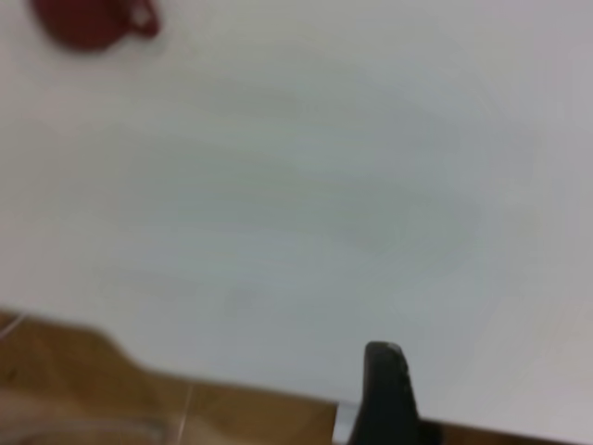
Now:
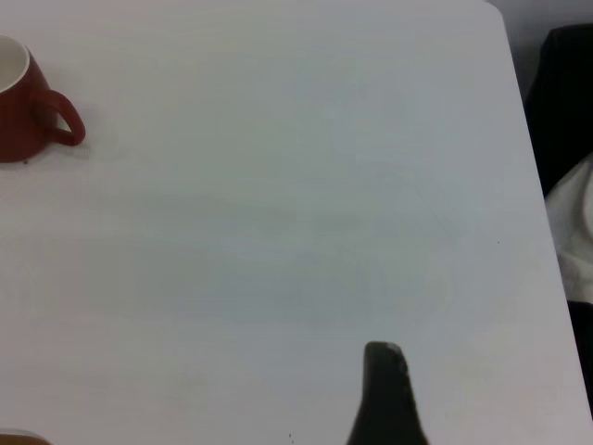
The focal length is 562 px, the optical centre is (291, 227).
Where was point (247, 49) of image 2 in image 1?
out of view
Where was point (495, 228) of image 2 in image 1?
[573, 165]
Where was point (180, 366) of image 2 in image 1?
[233, 277]
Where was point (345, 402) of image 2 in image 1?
[391, 329]
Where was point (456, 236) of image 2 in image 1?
[529, 171]
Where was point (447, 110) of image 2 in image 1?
[539, 29]
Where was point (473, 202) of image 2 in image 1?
[552, 135]
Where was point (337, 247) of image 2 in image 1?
[400, 172]
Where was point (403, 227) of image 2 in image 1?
[473, 157]
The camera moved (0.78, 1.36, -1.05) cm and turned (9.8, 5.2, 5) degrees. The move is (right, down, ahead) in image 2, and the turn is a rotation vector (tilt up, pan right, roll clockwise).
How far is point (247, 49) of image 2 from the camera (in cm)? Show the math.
In image 1: out of view, so can't triangulate
Depth: about 63.6 cm
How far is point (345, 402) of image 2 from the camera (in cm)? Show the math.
In image 1: (391, 329)
Lens distortion: small
Corrected for the turn = (391, 329) rotated by (-9.8, -5.2, -5) degrees = (355, 423)
Parallax in y = 423 - 402 = 21 px
Pixels from centre = 423 - 227 = 196 px
Depth = (focal length * move down - pixels from centre * move ahead) / parallax = (562 * 1.36 - 196 * (-1.05)) / 21 = (764.32 - (-205.8)) / 21 = 970.12 / 21 = 46.2 cm
